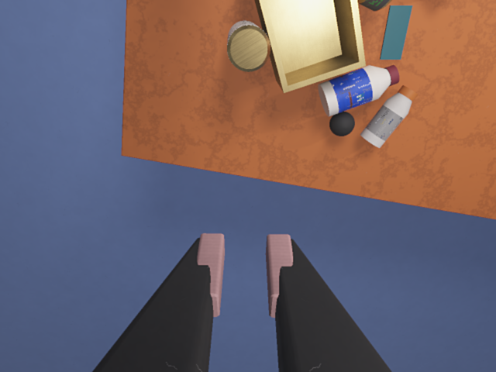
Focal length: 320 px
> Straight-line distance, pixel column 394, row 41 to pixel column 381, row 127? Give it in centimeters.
13.6
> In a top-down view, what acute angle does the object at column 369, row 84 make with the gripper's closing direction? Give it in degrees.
21
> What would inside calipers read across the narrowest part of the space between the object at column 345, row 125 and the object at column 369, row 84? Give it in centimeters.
0.5
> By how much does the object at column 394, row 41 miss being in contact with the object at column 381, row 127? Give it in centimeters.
4.1
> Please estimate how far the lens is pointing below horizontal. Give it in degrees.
61
